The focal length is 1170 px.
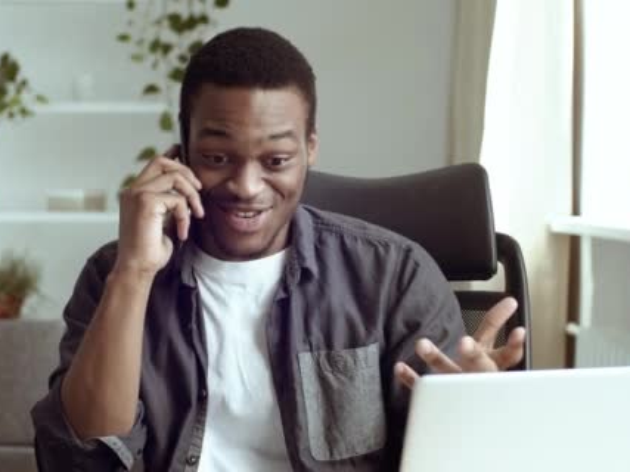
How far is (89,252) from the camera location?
4.88 meters

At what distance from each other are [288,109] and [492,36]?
2130 mm

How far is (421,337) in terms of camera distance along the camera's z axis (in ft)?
4.50

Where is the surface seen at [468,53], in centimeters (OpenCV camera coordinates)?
(50, -60, 383)

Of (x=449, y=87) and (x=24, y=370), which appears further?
(x=449, y=87)

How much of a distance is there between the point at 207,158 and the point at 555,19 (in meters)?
2.04

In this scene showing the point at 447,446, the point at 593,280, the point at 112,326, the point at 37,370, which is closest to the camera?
the point at 447,446

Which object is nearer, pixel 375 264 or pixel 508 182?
pixel 375 264

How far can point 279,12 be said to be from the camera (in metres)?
4.51

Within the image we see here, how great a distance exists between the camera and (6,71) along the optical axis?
4.57 meters

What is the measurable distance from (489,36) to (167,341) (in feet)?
7.44

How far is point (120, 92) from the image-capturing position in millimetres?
4797

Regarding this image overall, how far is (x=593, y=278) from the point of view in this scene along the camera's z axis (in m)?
3.05

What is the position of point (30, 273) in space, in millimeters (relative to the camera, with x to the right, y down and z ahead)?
(-1118, 148, 4607)

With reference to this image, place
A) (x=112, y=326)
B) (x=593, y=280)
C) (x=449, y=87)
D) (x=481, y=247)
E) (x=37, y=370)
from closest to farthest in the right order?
(x=112, y=326)
(x=481, y=247)
(x=37, y=370)
(x=593, y=280)
(x=449, y=87)

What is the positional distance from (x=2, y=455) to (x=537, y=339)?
1.47 m

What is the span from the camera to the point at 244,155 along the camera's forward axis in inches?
50.8

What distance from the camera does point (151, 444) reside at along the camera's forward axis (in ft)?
4.41

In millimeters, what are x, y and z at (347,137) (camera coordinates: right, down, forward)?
(125, -377, 4496)

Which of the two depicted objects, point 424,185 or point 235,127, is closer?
point 235,127

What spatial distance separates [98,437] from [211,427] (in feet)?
0.42

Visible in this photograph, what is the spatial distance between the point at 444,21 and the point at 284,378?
3.34 m

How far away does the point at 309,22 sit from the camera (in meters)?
4.50
